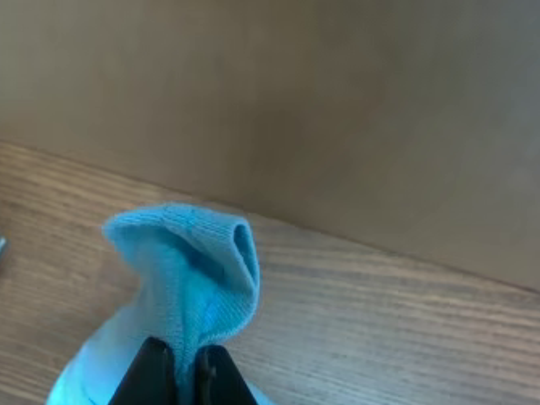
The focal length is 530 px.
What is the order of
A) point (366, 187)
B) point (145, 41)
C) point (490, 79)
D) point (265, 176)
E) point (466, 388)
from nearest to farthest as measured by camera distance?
1. point (490, 79)
2. point (145, 41)
3. point (366, 187)
4. point (265, 176)
5. point (466, 388)

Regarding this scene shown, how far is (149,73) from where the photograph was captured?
0.778 ft

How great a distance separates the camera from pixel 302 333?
1.168 feet

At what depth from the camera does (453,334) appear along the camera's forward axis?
36.7cm

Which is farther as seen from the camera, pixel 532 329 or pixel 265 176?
pixel 532 329

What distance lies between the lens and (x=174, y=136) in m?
0.29

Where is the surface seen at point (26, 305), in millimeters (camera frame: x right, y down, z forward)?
(-167, 71, 342)

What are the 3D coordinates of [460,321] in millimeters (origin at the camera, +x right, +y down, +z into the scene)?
(124, 79, 371)

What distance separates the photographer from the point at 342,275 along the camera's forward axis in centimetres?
37.5

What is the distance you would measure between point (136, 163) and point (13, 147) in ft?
0.38

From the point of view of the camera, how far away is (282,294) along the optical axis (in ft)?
1.20

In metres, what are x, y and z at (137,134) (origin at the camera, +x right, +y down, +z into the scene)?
(-0.080, -0.041, 0.307)

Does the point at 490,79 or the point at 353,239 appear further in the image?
the point at 353,239

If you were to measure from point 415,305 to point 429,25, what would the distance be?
241mm

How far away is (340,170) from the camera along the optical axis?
281mm

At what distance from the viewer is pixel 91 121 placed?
307mm

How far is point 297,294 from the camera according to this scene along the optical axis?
0.37 m

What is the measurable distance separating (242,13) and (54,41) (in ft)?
0.33

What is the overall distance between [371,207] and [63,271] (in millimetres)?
211

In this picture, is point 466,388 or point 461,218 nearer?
point 461,218

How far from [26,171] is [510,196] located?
32.1 cm

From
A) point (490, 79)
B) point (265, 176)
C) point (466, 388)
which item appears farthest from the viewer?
point (466, 388)

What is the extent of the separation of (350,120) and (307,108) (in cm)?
1.9
